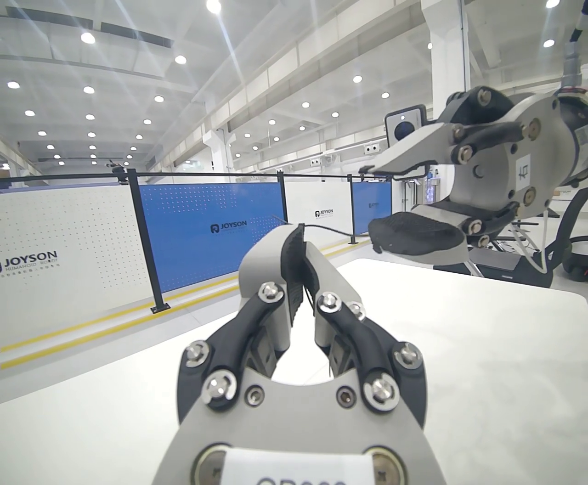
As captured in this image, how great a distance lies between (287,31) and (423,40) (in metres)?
2.470

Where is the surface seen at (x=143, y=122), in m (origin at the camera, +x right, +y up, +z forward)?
(-3.844, 2.980, 5.206)

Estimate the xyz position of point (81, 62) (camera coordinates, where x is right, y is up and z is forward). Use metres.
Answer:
(-3.737, 3.100, 3.342)

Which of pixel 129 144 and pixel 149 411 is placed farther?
pixel 129 144

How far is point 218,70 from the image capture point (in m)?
4.211

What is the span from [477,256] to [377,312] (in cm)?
81.6

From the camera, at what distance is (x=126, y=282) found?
5.935 feet

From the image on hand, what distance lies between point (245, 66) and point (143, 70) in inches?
75.76

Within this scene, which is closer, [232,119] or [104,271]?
[104,271]

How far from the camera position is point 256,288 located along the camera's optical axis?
102mm

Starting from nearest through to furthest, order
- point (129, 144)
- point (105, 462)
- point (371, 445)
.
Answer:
point (371, 445) < point (105, 462) < point (129, 144)

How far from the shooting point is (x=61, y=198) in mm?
1546

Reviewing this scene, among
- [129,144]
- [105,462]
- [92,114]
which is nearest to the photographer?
[105,462]

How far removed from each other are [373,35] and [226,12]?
255.3 cm

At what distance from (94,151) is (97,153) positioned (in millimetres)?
95

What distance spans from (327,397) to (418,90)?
6.002m

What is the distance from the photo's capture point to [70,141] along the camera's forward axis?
203.14 inches

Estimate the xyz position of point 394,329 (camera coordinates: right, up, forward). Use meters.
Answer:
(0.174, -0.157, 0.396)

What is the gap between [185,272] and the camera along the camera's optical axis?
6.769 feet

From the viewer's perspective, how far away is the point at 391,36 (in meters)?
3.698

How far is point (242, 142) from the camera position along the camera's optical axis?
6.288 m

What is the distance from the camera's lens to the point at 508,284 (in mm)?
504

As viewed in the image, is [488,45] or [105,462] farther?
[488,45]
